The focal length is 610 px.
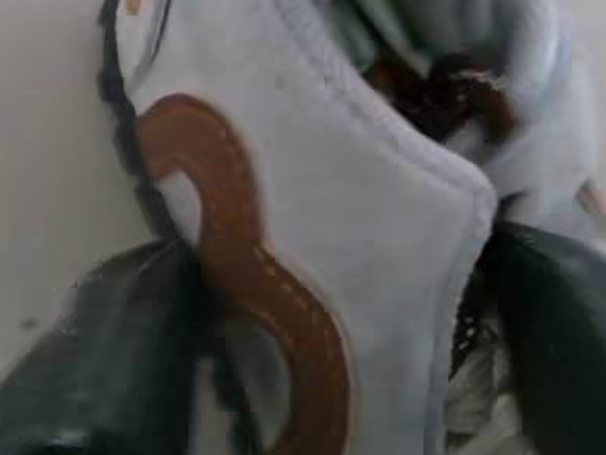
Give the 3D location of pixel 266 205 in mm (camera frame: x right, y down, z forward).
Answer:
(-5, -3, 79)

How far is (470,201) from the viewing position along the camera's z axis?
0.225 ft

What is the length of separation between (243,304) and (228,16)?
39 mm

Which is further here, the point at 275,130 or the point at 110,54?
the point at 110,54

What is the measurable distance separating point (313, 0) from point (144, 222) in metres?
0.045

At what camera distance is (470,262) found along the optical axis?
0.072 metres

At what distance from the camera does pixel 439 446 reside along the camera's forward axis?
0.079 metres

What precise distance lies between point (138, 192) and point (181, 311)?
0.027 m

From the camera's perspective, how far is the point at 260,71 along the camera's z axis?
74 mm

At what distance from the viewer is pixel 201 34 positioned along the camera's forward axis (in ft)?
0.265

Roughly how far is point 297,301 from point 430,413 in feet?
0.071

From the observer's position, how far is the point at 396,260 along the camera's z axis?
0.237 feet

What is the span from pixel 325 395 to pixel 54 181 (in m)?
0.054

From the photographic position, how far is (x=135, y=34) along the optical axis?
9.8 centimetres

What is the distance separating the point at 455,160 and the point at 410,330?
0.021 m

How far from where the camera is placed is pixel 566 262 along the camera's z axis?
0.248ft

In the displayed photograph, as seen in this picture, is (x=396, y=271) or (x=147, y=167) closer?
(x=396, y=271)

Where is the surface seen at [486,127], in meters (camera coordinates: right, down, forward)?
(0.025, -0.014, 0.085)

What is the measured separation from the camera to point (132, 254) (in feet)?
0.294

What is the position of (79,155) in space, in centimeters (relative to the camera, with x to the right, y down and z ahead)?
(-3.6, -1.2, 9.8)
